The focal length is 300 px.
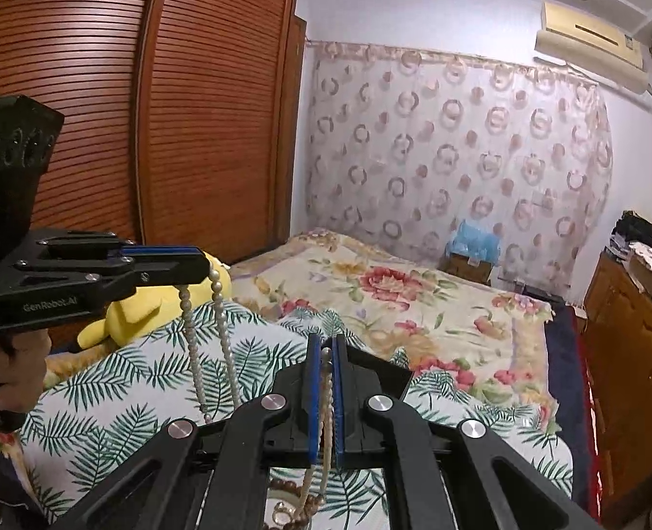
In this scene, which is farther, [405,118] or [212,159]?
[405,118]

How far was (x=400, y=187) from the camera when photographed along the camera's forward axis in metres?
2.063

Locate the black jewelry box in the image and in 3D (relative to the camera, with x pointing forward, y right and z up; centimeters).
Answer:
[398, 379], at (35.6, 9.3, -14.7)

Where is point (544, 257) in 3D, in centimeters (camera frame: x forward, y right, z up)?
(165.2, 150.5, 5.9)

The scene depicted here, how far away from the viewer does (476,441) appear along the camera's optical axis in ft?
0.196

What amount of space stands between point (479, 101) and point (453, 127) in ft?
0.900

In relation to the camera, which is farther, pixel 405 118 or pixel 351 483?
pixel 405 118

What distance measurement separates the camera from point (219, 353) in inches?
16.97

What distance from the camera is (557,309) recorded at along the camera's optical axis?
1.105 meters

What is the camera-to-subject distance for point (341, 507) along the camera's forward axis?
231 mm

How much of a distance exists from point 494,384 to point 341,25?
2509 mm

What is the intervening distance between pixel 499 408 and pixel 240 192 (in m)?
1.254

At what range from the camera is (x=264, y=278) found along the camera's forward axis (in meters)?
1.115

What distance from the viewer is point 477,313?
43.32 inches

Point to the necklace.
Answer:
[219,311]

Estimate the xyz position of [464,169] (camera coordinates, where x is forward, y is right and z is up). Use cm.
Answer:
(180.3, 94.4, 65.4)

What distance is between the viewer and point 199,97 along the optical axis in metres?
0.878

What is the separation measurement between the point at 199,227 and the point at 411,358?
90.2 centimetres
